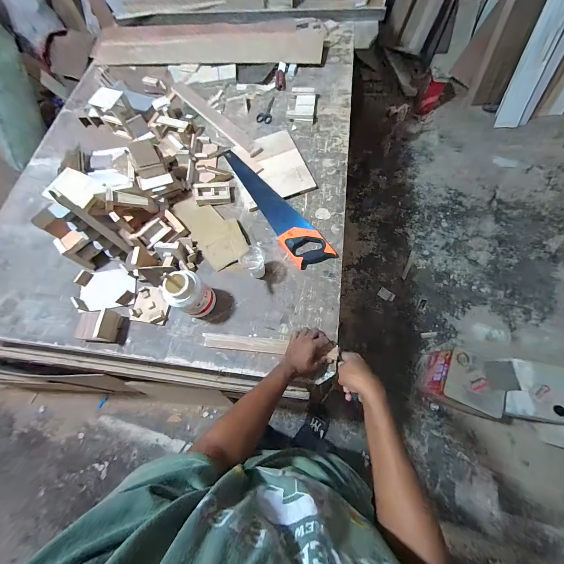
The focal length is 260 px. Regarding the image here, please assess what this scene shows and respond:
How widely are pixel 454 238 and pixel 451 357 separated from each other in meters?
0.87

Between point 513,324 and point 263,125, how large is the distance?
1.71 metres

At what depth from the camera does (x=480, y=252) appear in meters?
1.64

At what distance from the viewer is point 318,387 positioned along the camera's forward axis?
137.7 centimetres

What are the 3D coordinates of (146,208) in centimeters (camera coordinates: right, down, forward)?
(-42.0, -22.6, 79.6)

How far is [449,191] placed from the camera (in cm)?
182.5

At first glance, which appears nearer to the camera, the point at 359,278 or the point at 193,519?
the point at 193,519

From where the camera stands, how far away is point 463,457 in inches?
49.36

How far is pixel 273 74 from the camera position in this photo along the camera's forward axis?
1082 millimetres

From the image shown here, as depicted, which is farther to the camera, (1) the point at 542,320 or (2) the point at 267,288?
(1) the point at 542,320

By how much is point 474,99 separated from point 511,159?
0.64m

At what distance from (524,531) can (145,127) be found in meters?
2.38

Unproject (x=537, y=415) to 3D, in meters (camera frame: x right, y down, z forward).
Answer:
(1.109, 0.577, 1.115)

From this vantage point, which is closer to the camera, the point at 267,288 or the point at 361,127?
the point at 267,288

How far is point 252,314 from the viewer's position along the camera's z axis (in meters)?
0.73

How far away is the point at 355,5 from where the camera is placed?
3.918ft

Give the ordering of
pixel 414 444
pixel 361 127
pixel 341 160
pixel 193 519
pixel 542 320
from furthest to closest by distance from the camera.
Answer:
pixel 361 127 > pixel 542 320 > pixel 414 444 > pixel 341 160 > pixel 193 519

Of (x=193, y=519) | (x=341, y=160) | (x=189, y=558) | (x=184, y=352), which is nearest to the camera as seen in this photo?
(x=189, y=558)

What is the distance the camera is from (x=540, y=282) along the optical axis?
1627mm

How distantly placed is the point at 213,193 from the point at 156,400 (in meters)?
1.24

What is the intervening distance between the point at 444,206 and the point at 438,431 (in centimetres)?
140.7

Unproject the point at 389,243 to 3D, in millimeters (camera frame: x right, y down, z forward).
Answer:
(716, -255, 1706)

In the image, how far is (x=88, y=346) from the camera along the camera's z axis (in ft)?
2.47
